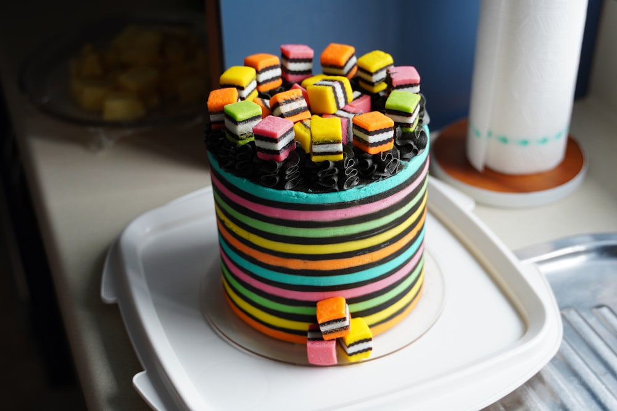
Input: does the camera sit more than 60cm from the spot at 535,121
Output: Yes
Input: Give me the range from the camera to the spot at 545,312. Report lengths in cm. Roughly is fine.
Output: I'd estimate 91cm.
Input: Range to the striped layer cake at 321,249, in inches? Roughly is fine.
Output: The depth is 33in.
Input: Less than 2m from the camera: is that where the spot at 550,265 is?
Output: Yes
